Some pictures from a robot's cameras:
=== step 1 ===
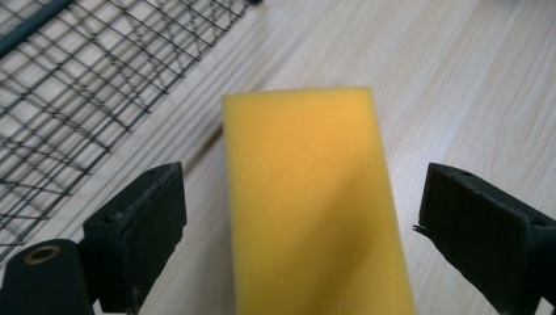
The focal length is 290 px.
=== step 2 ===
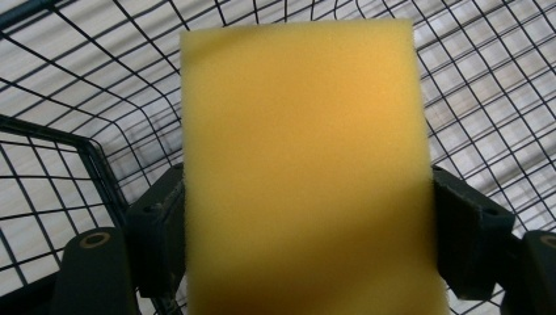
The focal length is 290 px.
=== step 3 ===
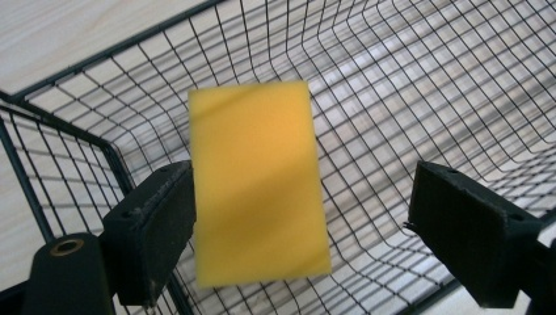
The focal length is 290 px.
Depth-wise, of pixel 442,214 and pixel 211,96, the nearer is pixel 442,214.
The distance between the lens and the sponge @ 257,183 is 15 centimeters.
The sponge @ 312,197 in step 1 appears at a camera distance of 12 centimeters.
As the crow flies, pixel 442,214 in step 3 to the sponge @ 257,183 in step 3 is 9 centimeters.
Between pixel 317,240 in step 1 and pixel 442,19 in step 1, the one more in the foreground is pixel 317,240 in step 1.
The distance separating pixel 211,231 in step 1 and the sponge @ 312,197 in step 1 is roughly 6 centimeters.
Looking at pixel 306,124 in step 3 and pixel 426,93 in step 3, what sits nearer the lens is pixel 306,124 in step 3.
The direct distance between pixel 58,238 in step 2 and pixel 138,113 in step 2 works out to 7 centimeters.
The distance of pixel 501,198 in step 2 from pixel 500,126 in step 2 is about 3 centimeters.
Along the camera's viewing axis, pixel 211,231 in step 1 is 14 centimeters out.
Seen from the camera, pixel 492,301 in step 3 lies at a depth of 7 centimeters.
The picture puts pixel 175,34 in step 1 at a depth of 16 centimeters.
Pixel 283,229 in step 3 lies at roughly 15 centimeters from the camera.
